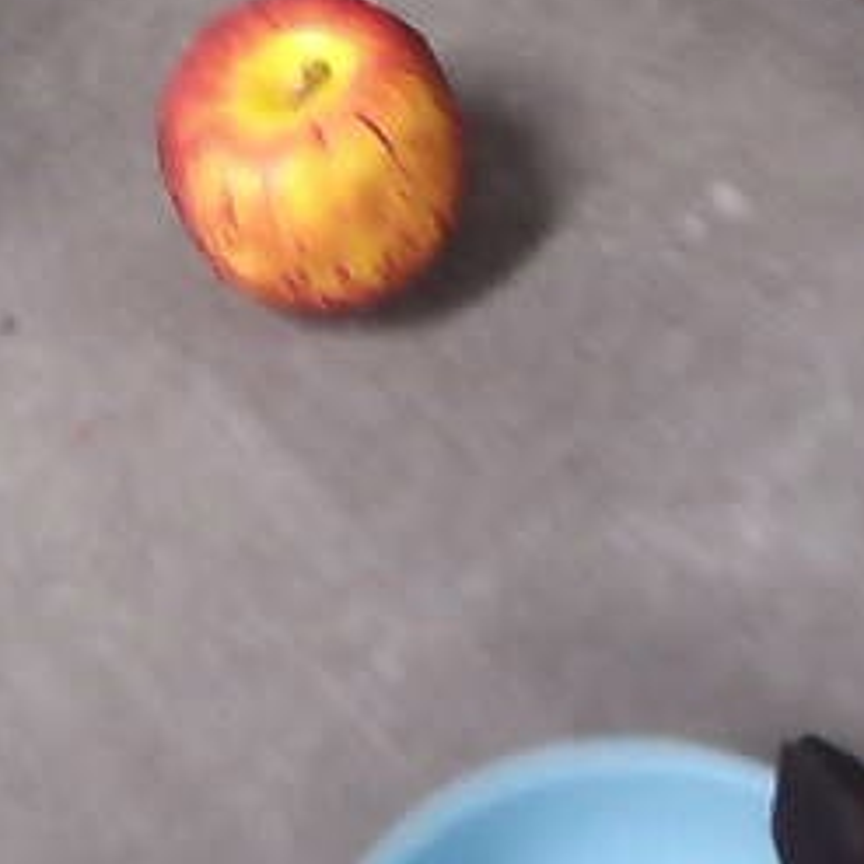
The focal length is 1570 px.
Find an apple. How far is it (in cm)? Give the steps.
Location: (309, 124)
Opposite edges: (241, 6), (387, 297)
Span in pixels = √((387 − 241)² + (297 − 6)²) = 326 px
True span ≈ 7.8 cm
Depth = focal length × true span ÷ span in pixels = 1570 × 7.8 ÷ 326 = 37.6 cm
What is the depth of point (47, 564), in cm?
39.0
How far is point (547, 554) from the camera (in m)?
0.356
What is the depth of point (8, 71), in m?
0.479
